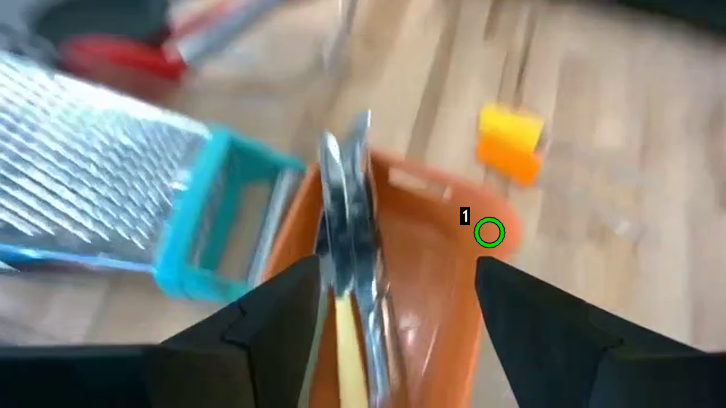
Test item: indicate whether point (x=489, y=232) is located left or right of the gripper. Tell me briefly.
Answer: right
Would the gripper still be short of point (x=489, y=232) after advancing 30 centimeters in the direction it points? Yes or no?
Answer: No.
